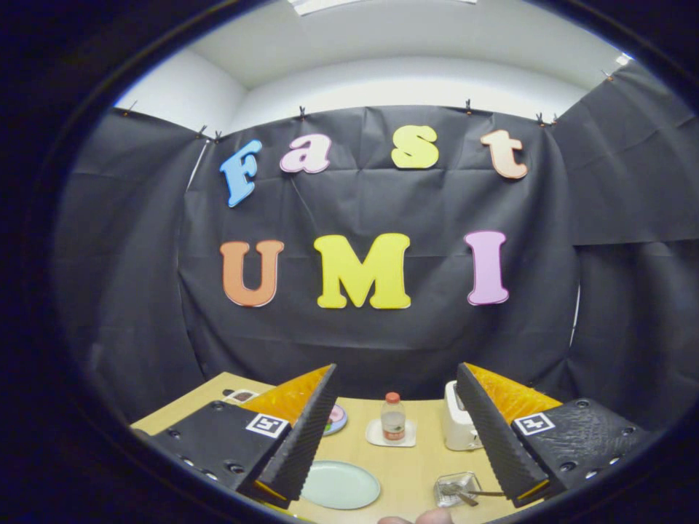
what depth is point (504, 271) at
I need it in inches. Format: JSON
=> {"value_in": 27.2}
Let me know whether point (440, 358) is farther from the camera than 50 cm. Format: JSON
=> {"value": true}
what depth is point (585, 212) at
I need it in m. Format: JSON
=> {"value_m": 0.532}
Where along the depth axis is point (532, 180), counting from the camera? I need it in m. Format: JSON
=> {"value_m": 0.685}
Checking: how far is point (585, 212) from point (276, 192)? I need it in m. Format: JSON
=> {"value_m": 1.267}
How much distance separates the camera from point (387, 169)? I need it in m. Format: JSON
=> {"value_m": 0.833}
